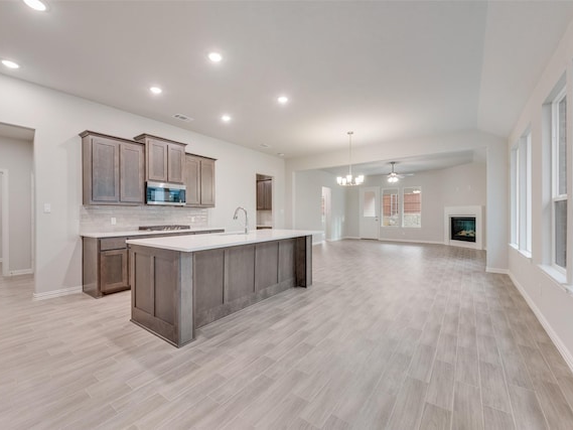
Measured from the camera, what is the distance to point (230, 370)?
1965 millimetres

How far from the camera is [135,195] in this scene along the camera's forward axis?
4268mm

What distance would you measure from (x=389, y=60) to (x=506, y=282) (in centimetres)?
419

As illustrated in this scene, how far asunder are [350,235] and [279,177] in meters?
5.42

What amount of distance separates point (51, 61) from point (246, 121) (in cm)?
288

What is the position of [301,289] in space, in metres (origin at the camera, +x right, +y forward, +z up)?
(0.23, 4.05, -1.16)

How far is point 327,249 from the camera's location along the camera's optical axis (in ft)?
27.8

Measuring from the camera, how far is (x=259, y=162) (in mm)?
7554

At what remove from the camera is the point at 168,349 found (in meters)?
2.24

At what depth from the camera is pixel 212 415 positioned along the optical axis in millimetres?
1520

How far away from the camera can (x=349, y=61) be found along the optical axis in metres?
3.10

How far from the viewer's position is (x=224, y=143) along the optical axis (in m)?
6.44

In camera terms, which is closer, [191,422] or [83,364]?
[191,422]

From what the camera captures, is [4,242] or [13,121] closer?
[13,121]

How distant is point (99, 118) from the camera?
415 cm

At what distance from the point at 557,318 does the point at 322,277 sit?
9.72 ft

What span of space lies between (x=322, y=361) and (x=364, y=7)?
302cm

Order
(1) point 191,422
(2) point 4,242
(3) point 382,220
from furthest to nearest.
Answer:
(3) point 382,220
(2) point 4,242
(1) point 191,422

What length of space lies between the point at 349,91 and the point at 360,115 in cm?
101

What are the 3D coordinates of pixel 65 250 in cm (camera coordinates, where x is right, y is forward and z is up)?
(-333, 376, -53)

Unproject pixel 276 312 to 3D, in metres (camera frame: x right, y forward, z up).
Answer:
(-0.13, 3.11, -1.17)

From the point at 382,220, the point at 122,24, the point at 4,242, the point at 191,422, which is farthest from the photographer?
the point at 382,220
